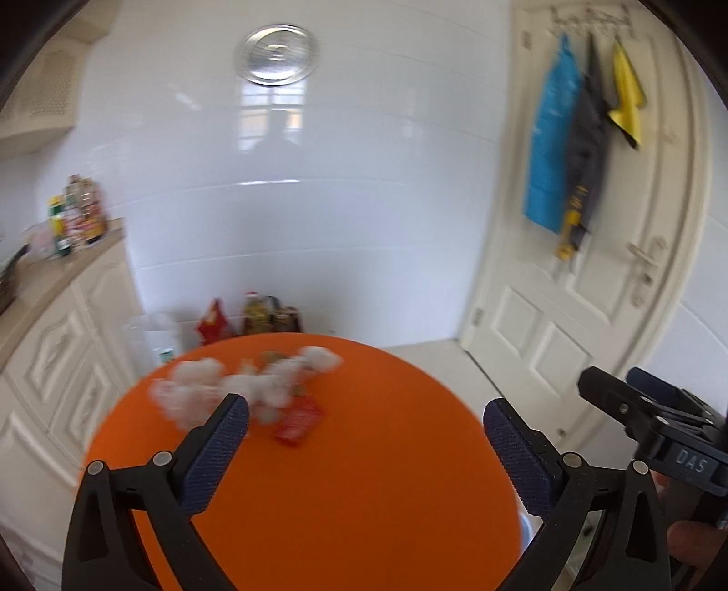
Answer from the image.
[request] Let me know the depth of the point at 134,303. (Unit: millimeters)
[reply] around 714 mm
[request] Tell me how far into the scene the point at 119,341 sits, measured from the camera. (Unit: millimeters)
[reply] around 622 mm
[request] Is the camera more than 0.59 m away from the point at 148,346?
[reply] yes
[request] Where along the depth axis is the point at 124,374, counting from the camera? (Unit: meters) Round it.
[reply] around 0.63 m
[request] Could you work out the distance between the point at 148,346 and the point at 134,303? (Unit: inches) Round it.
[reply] around 6 in
